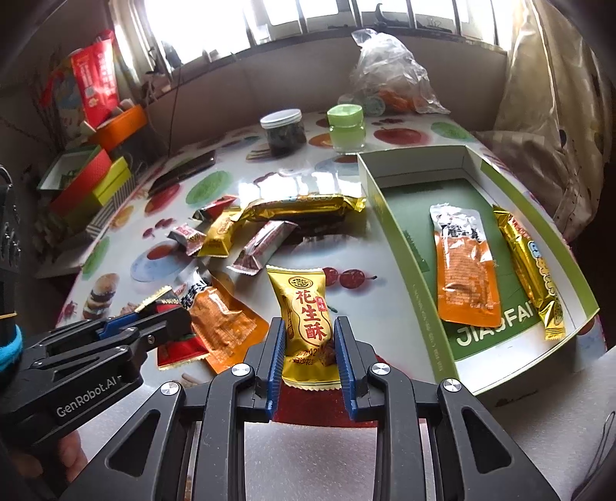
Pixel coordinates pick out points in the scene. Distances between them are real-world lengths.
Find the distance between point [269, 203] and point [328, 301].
The distance from point [269, 203] to point [328, 301] is 11.7 cm.
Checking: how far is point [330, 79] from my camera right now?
The range from the camera to point [330, 79] is 46.7 cm.
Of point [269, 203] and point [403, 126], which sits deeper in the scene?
Of point [269, 203] and point [403, 126], the one farther from the camera is point [403, 126].
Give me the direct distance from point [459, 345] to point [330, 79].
Taking depth into account, point [459, 345] and point [330, 79] are 61.9 cm apart.
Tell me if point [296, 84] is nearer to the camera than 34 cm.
nope
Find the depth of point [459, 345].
Looking through the camera, point [459, 345] is about 12.5 cm away.
